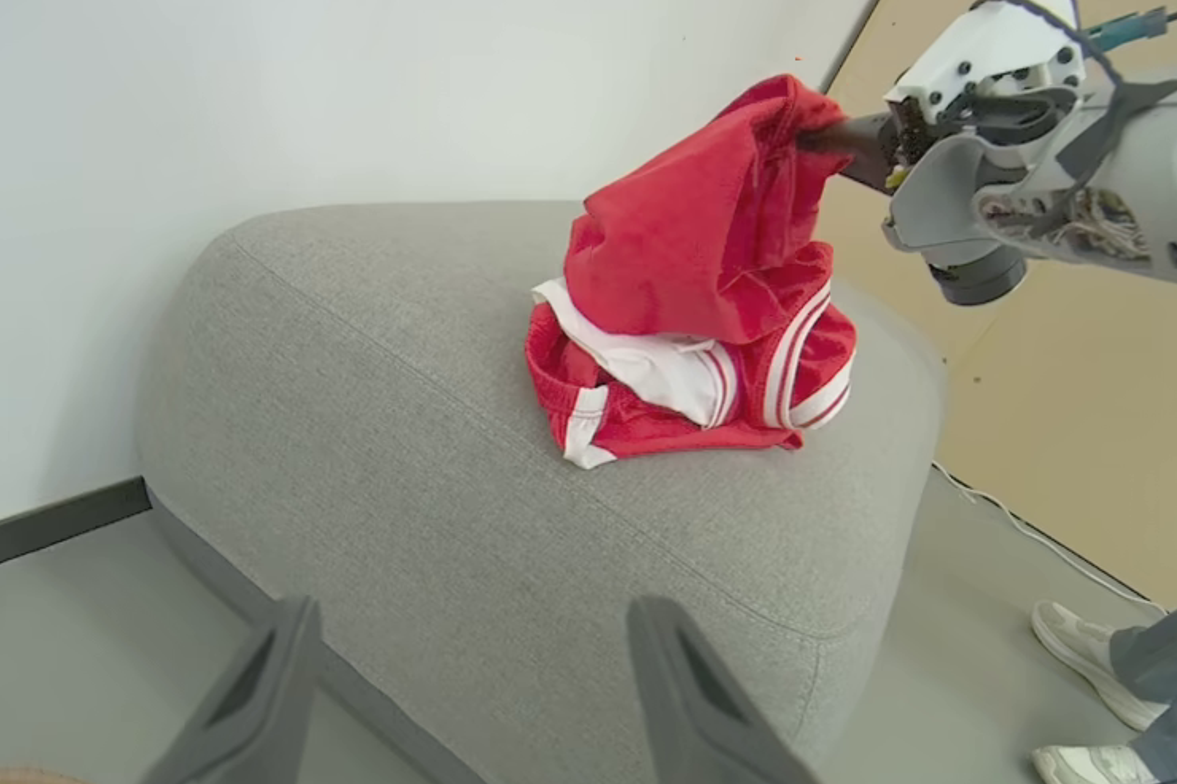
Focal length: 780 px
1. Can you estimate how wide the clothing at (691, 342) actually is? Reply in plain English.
Measured across, the clothing at (691, 342) comes to 17.8 centimetres.
